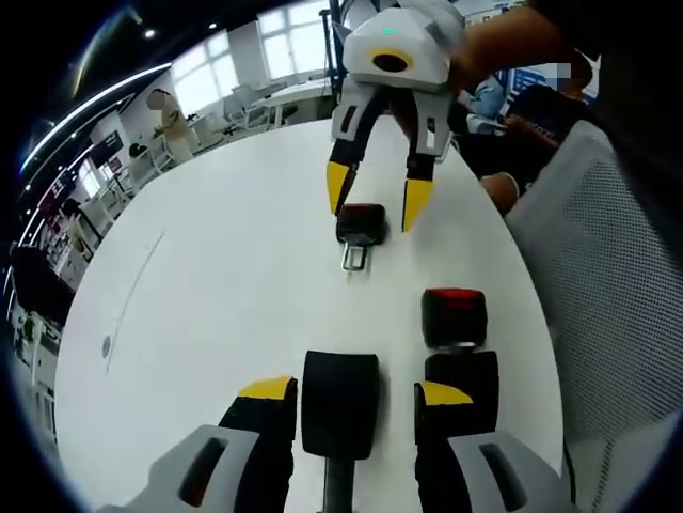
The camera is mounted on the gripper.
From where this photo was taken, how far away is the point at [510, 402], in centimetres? About 13.1 cm.
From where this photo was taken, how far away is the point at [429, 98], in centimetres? About 14.0 cm.
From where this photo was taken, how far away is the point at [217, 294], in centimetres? About 22.1 cm.
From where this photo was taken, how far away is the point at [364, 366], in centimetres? About 14.1 cm.
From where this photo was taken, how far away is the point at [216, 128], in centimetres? About 263.7 cm.
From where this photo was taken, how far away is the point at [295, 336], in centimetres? About 18.8 cm.
